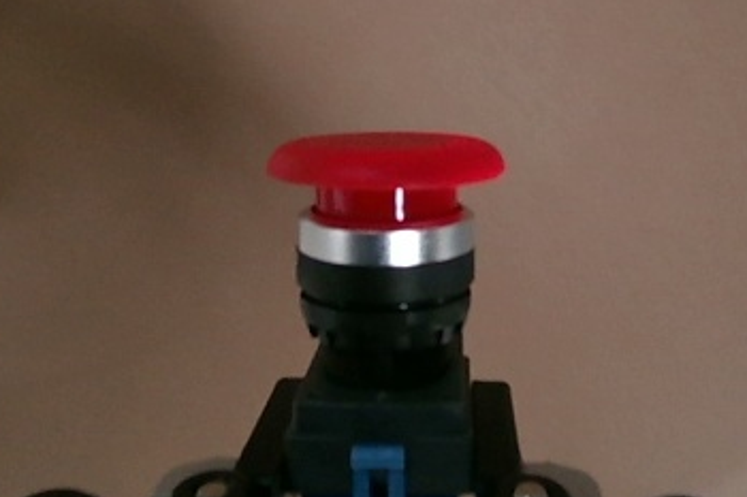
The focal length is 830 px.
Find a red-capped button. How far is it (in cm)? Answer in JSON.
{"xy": [376, 180], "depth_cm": 12.5}
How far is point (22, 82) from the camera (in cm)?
42.1
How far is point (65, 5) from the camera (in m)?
0.42
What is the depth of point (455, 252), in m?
0.13
